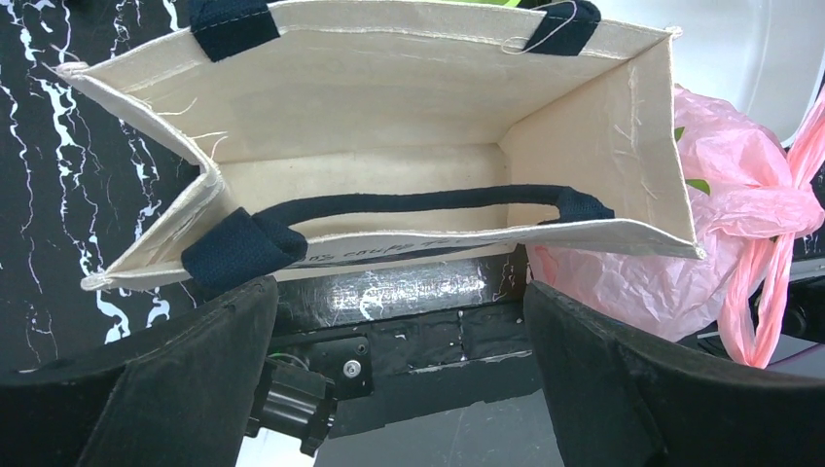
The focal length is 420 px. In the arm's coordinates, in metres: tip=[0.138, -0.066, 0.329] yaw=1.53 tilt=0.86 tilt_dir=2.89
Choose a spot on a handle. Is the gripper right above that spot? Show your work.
Handle: at (250, 245)
Where the gripper would land: (330, 242)
Error right in the picture ≈ -0.056 m
Error up in the picture ≈ 0.013 m
Picture right, in the arm's axes = (cos(yaw), sin(yaw)) = (cos(1.53), sin(1.53)) = (0.041, 0.999)
Picture up, in the arm's axes = (-sin(yaw), cos(yaw)) = (-0.999, 0.041)
Move = error right × picture right + error up × picture up = -0.056 × (0.041, 0.999) + 0.013 × (-0.999, 0.041) = (-0.015, -0.055) m
New position = tip + move = (0.138, -0.066) + (-0.015, -0.055) = (0.123, -0.121) m
Distance to move = √((-0.015)² + (-0.055)²) = 0.057 m
Lined up (within 0.02 m)? 0.057 ≥ 0.02, so no
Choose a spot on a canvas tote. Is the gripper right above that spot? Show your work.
Canvas tote: at (405, 131)
Where the gripper would land: (330, 242)
Error right in the picture ≈ 0.072 m
Error up in the picture ≈ 0.115 m
Picture right, in the arm's axes = (cos(yaw), sin(yaw)) = (cos(1.53), sin(1.53)) = (0.041, 0.999)
Picture up, in the arm's axes = (-sin(yaw), cos(yaw)) = (-0.999, 0.041)
Move = error right × picture right + error up × picture up = 0.072 × (0.041, 0.999) + 0.115 × (-0.999, 0.041) = (-0.112, 0.077) m
New position = tip + move = (0.138, -0.066) + (-0.112, 0.077) = (0.026, 0.011) m
Distance to move = √((-0.112)² + 0.077²) = 0.136 m
Lined up (within 0.02 m)? 0.136 ≥ 0.02, so no
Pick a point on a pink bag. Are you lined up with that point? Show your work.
Pink bag: at (665, 294)
Where the gripper would land: (330, 242)
Error right in the picture ≈ 0.254 m
Error up in the picture ≈ -0.034 m
Picture right, in the arm's axes = (cos(yaw), sin(yaw)) = (cos(1.53), sin(1.53)) = (0.041, 0.999)
Picture up, in the arm's axes = (-sin(yaw), cos(yaw)) = (-0.999, 0.041)
Move = error right × picture right + error up × picture up = 0.254 × (0.041, 0.999) + (-0.034) × (-0.999, 0.041) = (0.044, 0.252) m
New position = tip + move = (0.138, -0.066) + (0.044, 0.252) = (0.182, 0.186) m
Distance to move = √(0.044² + 0.252²) = 0.256 m
Lined up (within 0.02 m)? 0.256 ≥ 0.02, so no
